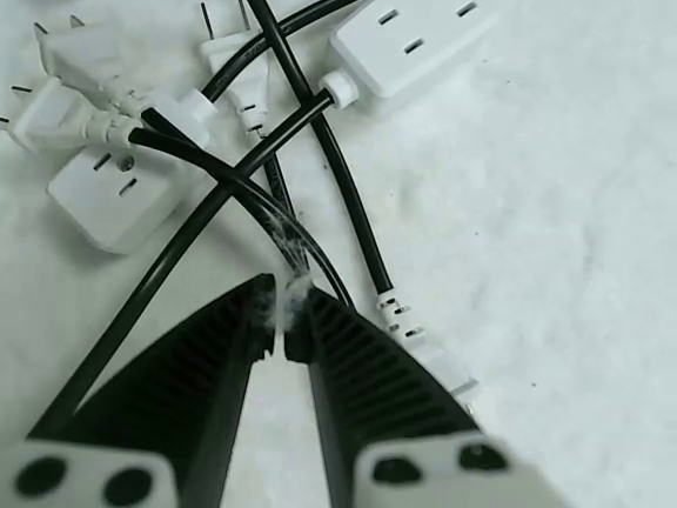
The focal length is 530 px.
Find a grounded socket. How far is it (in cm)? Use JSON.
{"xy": [114, 193], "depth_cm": 16.5}
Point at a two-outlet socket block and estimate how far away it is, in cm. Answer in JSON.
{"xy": [413, 24], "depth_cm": 16.3}
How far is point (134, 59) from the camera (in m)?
0.194
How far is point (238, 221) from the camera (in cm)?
18.0
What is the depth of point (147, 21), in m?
0.197
